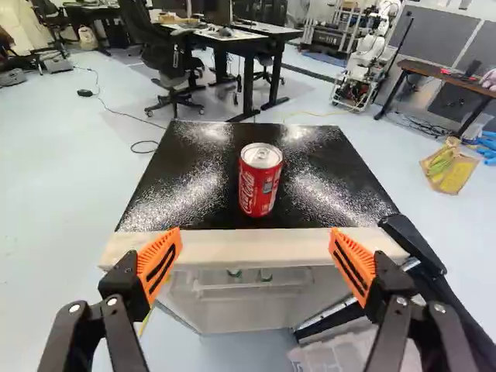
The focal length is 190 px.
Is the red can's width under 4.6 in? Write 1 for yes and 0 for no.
1
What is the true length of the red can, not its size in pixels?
4.4 in
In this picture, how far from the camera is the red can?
9.4 in
